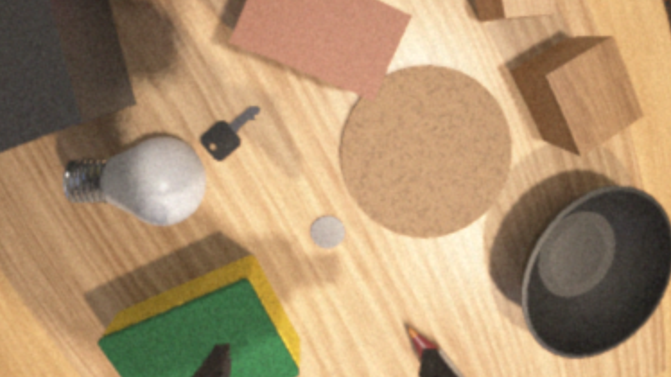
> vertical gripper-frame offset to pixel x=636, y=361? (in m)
Pixel x=636, y=361 is 0.097 m down.
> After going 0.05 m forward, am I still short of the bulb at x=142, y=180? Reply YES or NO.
YES
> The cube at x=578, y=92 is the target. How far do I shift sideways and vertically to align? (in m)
0.129 m to the right and 0.106 m up should do it.
